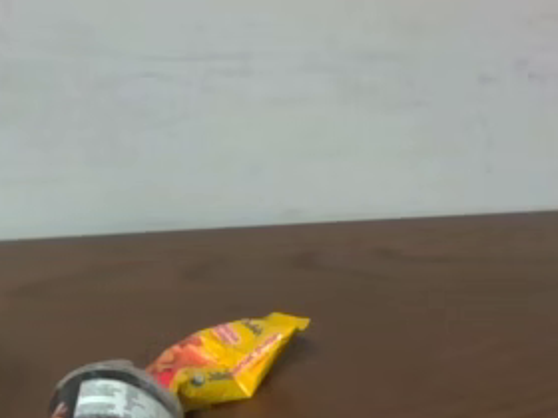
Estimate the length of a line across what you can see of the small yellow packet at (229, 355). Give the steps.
Actual span ≈ 4.9 cm
Edges: (222, 324), (241, 399)
Span in pixels = √((241 − 222)² + (399 − 324)²) = 77 px
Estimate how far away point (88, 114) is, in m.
0.543
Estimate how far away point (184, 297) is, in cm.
49.7
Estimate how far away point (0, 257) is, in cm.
56.1
